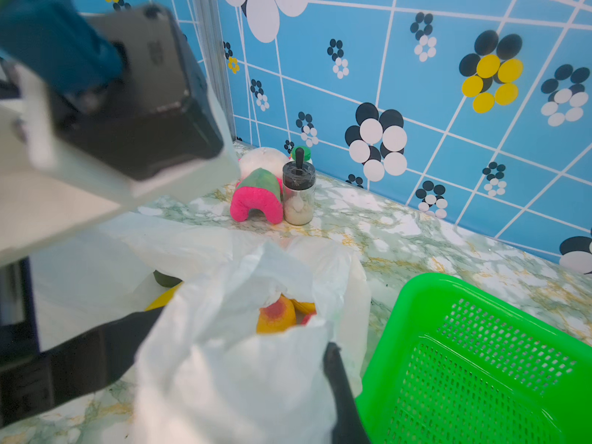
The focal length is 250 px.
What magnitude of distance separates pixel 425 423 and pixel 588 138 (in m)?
0.484

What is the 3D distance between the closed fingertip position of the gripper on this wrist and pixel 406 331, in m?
0.261

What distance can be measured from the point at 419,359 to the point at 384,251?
0.185 meters

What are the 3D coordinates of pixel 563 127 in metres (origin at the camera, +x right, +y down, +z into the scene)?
(0.446, -0.148, 0.365)

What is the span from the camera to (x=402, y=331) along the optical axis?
280 mm

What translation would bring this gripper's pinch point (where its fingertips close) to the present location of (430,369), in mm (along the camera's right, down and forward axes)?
(175, 141, 231)

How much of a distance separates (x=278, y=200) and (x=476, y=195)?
16.56 inches

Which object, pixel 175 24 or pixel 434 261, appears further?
pixel 434 261

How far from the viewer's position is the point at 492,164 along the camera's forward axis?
1.479 feet

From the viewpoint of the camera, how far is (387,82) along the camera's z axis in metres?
0.484

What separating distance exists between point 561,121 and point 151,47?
1.876 ft

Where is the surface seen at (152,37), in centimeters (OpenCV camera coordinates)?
(-4.0, -4.9, 7.3)

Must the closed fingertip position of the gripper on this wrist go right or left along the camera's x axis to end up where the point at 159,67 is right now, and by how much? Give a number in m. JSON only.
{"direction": "left", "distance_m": 0.046}

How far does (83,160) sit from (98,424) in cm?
36.4

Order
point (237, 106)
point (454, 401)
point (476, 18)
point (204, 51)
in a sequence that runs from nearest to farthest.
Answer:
point (454, 401) < point (476, 18) < point (204, 51) < point (237, 106)

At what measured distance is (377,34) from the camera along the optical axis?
0.451 meters

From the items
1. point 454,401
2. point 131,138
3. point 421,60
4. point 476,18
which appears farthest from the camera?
point 421,60

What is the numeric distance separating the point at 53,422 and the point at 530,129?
0.768 meters

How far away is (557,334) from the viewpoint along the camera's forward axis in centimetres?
26.0

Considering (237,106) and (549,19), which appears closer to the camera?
(549,19)

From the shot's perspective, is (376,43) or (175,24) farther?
(376,43)

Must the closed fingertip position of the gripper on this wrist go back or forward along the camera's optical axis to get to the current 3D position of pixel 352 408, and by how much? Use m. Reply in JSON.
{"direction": "back", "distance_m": 0.032}

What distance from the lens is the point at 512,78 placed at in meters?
0.372

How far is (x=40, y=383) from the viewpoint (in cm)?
10.5

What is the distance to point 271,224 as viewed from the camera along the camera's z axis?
1.704ft

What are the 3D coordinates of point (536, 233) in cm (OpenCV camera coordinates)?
(49.7, 2.3, 46.5)

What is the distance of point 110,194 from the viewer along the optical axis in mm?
75
